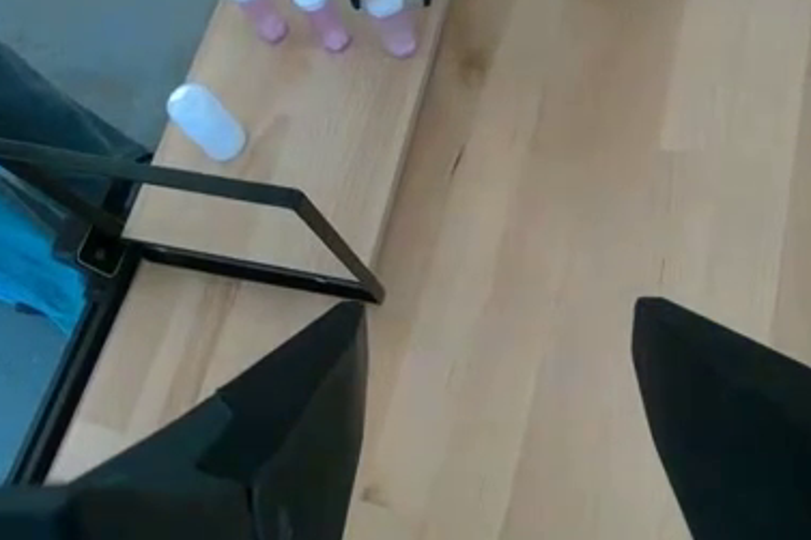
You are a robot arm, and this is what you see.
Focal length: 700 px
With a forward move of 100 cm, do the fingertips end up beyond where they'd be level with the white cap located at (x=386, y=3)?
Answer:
Yes.
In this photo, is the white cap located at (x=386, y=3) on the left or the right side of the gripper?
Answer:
left
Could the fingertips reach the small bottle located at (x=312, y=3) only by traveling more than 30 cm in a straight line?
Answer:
Yes.
